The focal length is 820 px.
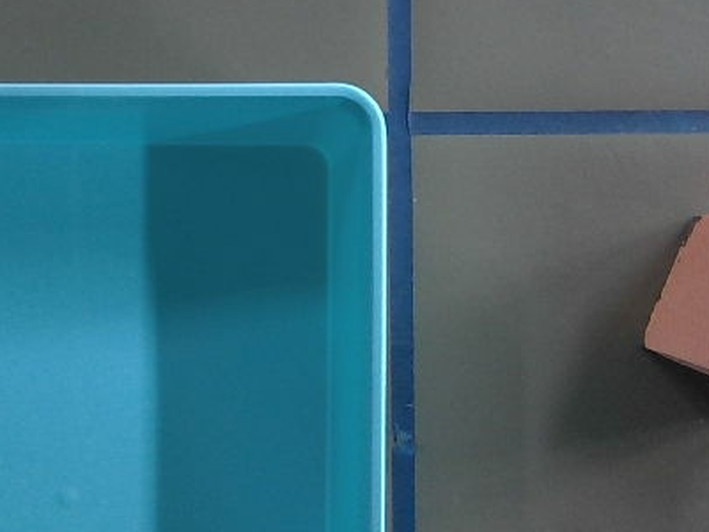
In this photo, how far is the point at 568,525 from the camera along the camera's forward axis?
0.37 m

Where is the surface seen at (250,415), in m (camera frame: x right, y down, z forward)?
(-0.045, 0.064, 0.356)

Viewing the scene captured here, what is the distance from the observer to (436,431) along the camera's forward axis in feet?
1.20

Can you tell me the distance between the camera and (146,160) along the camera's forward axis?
34.4cm

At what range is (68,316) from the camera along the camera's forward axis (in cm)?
34.5

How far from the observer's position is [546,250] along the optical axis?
365 mm

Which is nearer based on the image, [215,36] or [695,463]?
[215,36]

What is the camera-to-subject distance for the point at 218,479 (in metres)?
0.36

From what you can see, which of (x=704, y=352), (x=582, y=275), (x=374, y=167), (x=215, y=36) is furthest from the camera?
(x=582, y=275)

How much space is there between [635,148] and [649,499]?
5.98 inches

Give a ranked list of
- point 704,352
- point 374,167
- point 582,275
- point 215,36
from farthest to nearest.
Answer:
point 582,275 > point 215,36 > point 704,352 > point 374,167

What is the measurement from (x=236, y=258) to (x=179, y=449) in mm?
85

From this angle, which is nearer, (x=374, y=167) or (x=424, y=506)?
(x=374, y=167)

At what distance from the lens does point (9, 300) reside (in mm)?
342

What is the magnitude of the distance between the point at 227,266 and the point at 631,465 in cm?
19.4

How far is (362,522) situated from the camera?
0.28 metres

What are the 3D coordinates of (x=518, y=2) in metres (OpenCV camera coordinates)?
(0.070, -0.114, 0.356)

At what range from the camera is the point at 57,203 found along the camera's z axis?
34.2 centimetres

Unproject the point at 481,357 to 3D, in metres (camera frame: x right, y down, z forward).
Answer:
(0.054, 0.039, 0.365)

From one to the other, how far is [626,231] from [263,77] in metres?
0.17

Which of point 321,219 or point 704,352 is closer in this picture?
point 704,352

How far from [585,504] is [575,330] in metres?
0.07

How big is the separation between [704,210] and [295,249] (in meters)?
0.18
